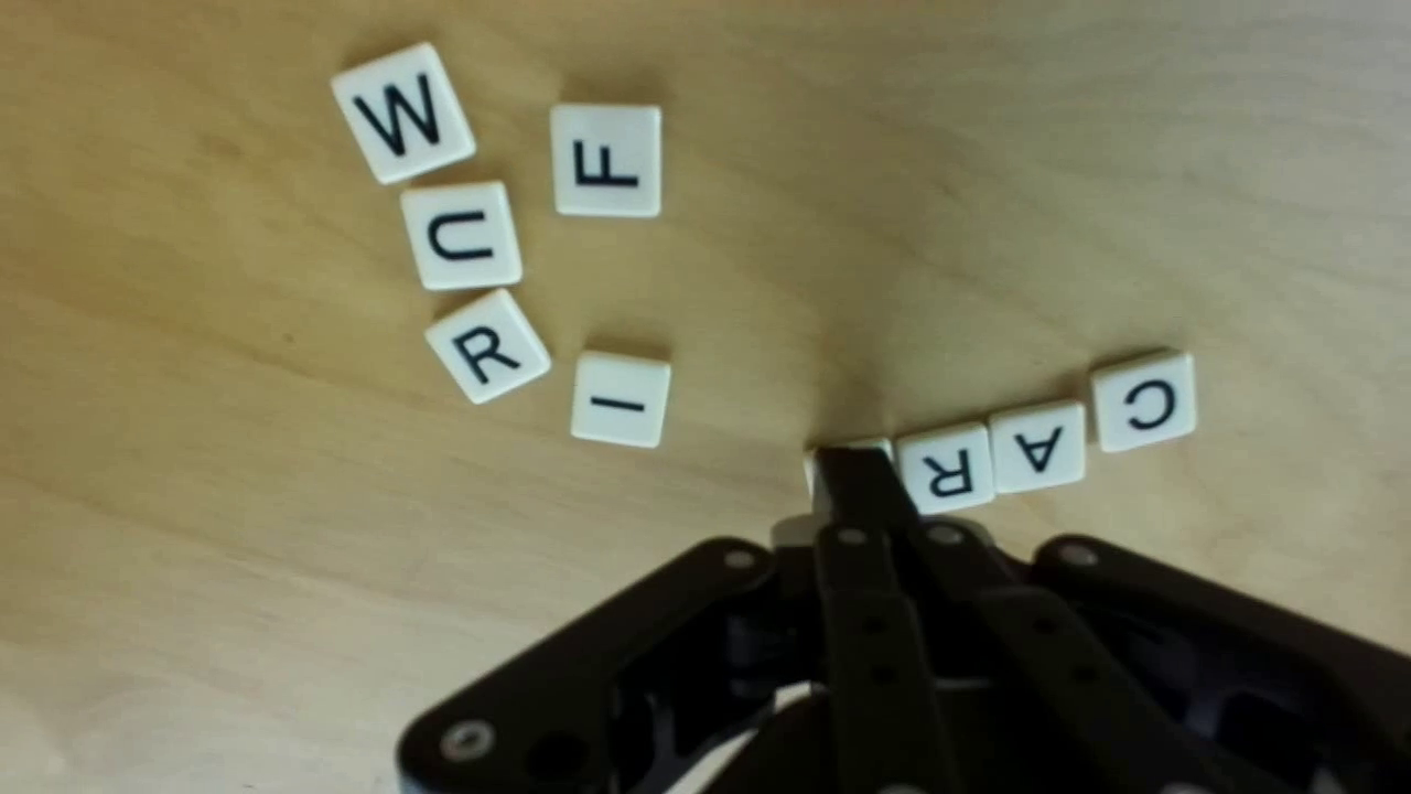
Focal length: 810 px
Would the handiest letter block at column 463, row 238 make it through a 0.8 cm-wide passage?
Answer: no
